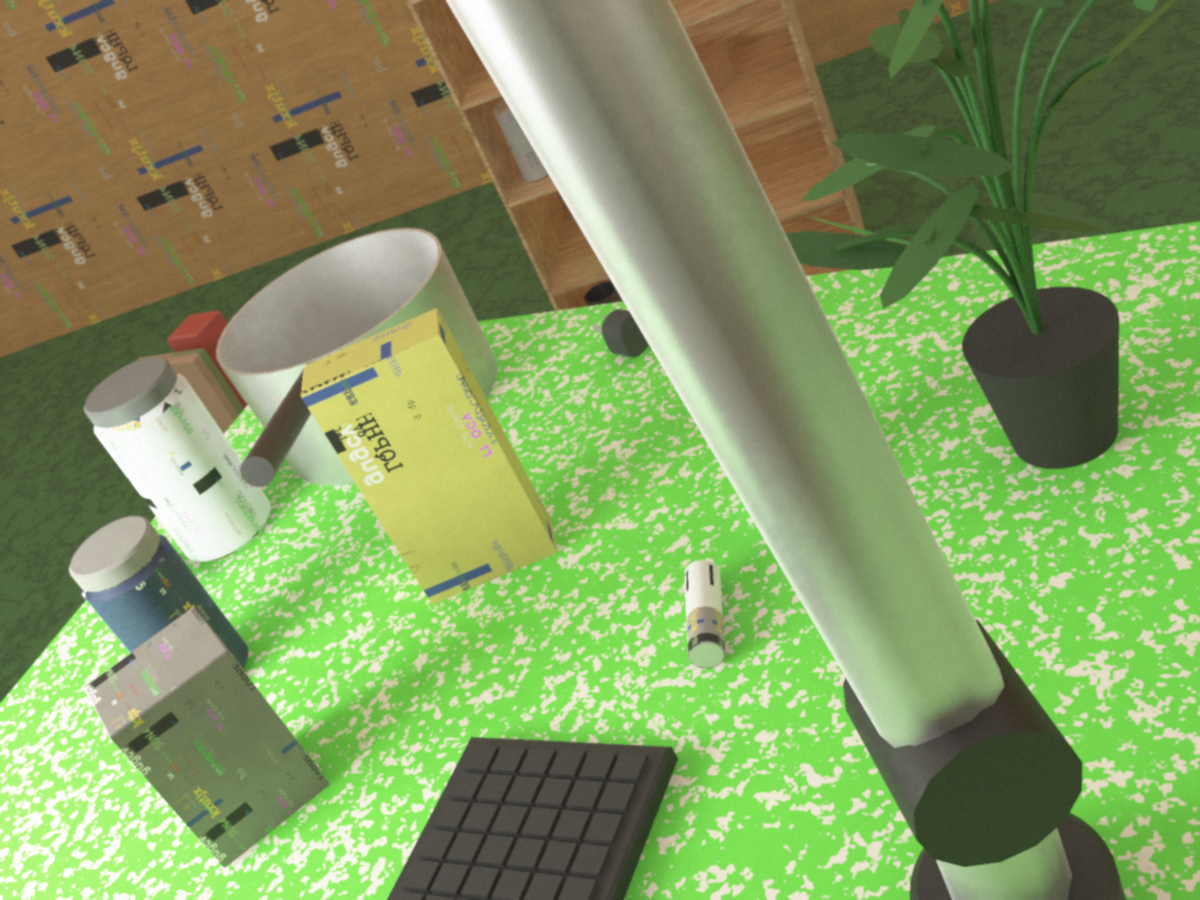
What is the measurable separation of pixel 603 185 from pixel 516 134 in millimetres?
1908

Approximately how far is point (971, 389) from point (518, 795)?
1.275 feet

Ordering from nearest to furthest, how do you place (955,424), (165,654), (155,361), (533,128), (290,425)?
(533,128) → (165,654) → (955,424) → (290,425) → (155,361)

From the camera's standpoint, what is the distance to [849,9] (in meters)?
3.05

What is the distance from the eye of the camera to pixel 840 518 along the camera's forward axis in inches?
16.47

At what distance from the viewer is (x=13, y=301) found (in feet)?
11.86

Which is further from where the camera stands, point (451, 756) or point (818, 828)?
point (451, 756)

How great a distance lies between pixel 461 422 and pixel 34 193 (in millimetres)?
2962

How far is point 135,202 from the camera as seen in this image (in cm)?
342.4

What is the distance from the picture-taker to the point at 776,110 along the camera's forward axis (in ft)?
6.93

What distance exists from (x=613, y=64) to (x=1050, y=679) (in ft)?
1.50

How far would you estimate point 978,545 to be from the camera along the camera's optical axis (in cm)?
76.7

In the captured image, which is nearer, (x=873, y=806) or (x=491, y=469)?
(x=873, y=806)

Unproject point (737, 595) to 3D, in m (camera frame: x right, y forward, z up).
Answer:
(0.081, 0.812, -0.086)

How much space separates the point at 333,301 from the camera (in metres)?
1.20

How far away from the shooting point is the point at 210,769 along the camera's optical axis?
77.3cm

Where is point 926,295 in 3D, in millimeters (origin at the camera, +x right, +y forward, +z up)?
(234, 983, 111)
